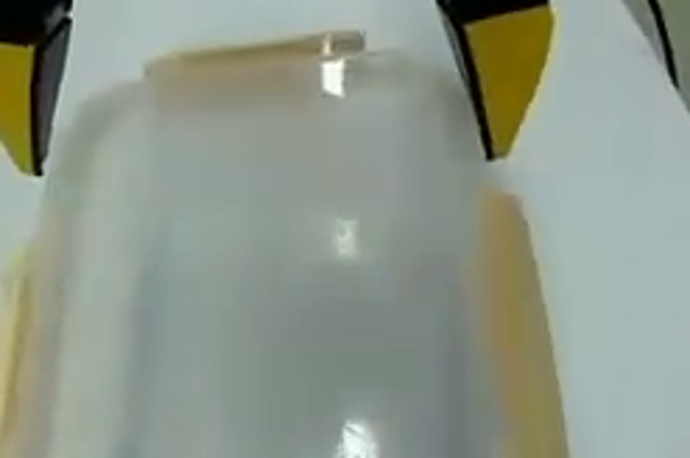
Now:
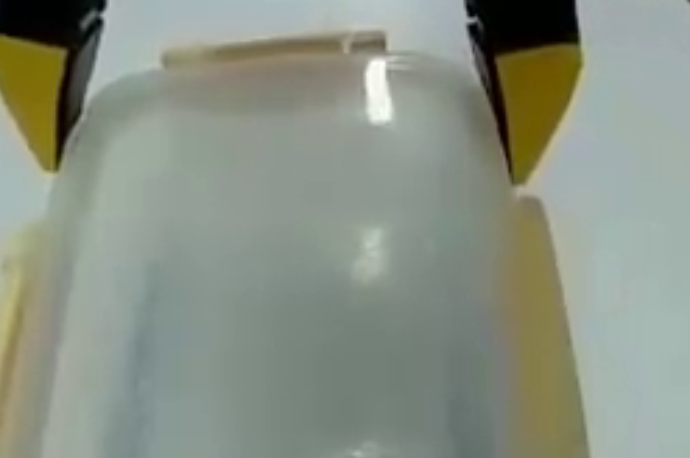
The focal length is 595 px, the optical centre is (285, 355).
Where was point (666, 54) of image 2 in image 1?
[630, 185]
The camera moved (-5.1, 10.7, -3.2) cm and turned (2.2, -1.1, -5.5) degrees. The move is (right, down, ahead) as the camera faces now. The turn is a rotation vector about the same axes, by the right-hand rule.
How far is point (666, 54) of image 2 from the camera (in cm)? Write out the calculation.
In image 1: (630, 185)
Lens distortion: too large to triangulate
Depth ≈ 22.4 cm
